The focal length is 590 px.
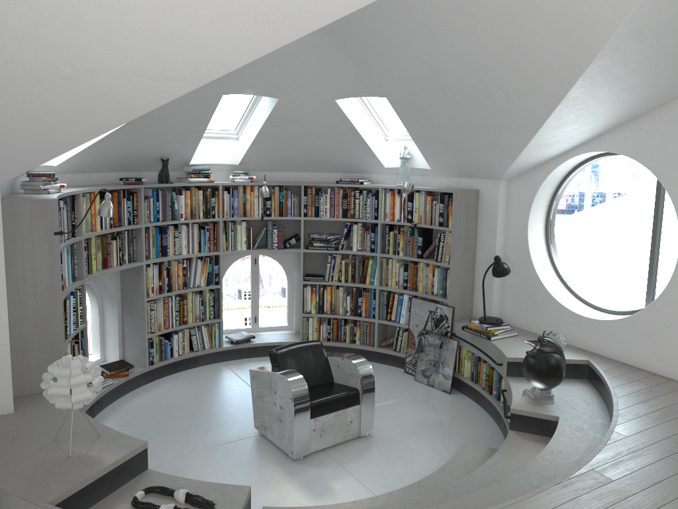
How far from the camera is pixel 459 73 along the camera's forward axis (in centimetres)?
442

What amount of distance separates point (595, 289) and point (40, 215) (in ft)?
73.5

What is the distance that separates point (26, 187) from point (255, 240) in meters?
2.78

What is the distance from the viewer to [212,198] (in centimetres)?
645

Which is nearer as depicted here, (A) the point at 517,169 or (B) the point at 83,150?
(B) the point at 83,150

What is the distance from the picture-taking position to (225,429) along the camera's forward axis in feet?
16.8

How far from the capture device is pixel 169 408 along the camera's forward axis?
551 cm

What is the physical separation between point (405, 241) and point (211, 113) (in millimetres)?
2476

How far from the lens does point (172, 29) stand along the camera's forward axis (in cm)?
242

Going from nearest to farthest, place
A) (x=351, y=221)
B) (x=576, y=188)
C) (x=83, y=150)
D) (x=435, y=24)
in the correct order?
(x=435, y=24)
(x=83, y=150)
(x=351, y=221)
(x=576, y=188)

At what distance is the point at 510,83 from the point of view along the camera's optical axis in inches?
165

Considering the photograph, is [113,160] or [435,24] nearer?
[435,24]

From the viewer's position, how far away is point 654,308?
4.72 m

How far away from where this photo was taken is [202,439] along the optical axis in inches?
194

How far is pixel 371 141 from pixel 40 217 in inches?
138

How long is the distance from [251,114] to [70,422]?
370 cm

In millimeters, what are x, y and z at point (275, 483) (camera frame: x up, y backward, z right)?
(-1805, -4301, -468)

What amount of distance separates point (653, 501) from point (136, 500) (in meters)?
2.67

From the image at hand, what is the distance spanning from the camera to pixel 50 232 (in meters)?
4.03

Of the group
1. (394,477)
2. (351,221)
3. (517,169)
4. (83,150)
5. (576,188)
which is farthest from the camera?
(576,188)

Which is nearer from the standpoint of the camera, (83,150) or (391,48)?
(391,48)

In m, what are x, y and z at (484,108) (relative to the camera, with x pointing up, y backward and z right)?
(1.03, -4.70, 1.17)

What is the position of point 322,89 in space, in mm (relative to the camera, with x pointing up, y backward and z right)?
(1411, -5636, -162)
